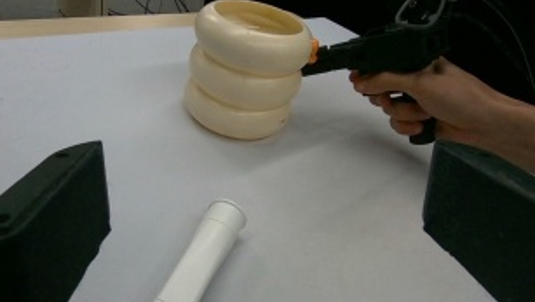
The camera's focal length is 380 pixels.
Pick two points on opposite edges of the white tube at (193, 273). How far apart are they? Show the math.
True size ~ 1.9 cm
Edge pixels: (178, 264), (208, 282)
Size in pixels = sqrt((208 - 178)**2 + (282 - 264)**2) = 35 px
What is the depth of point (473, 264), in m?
0.08
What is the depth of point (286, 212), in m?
0.29
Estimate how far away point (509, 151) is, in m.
0.31
